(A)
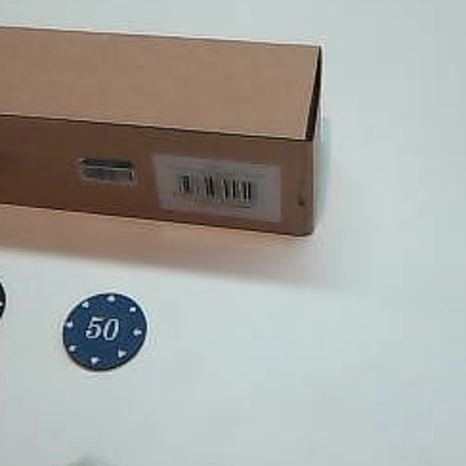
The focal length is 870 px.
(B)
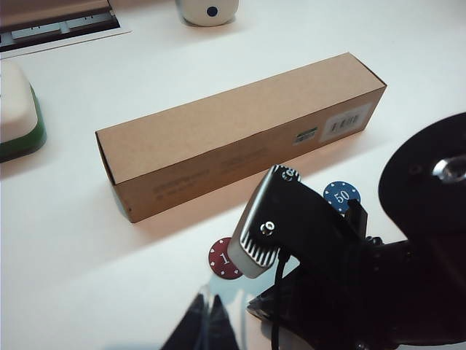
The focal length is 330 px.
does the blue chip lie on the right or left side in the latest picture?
right

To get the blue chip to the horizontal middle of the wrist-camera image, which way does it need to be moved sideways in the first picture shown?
right

